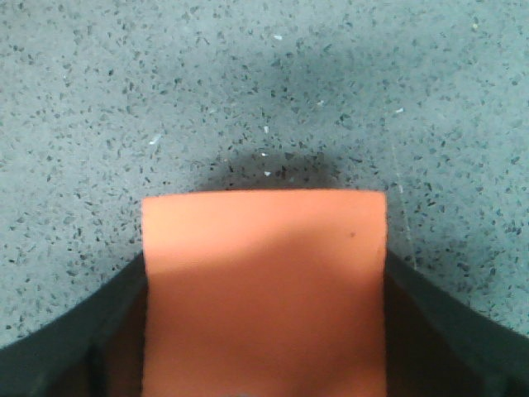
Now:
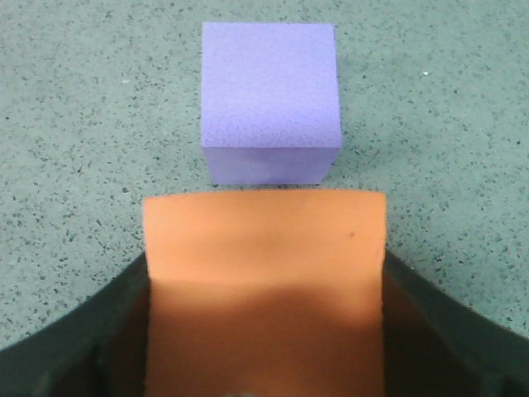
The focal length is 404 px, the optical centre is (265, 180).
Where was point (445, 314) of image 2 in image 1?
on the gripper
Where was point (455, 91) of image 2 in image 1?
[22, 5]
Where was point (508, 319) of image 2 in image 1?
hidden
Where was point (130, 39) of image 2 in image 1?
out of view
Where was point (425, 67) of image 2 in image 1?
out of view
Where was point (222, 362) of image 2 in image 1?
moved
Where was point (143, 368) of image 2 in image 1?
on the gripper
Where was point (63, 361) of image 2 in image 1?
on the gripper
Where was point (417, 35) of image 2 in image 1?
out of view
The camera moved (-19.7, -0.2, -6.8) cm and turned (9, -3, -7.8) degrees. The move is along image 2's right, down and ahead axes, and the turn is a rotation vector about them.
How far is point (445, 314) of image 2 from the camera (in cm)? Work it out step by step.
In image 1: it moves with the camera, so can't triangulate
Estimated depth ~ 8.0 cm
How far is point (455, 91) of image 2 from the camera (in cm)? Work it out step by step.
In image 1: (22, 5)
Lens distortion: small
With the camera's turn undone = (22, 5) rotated by (-9, 3, 7.8) degrees = (82, 53)
Parallax in x = 82 - 455 = -373 px
Pixels from centre = 82 - 265 = -183 px
Depth = (focal length * move right - pixels from centre * move ahead) / parallax = (404 * (-19.7) - (-183) * (-6.8)) / (-373) = (-7958.8 - 1244.4) / (-373) = -9203.2 / (-373) = 24.7 cm
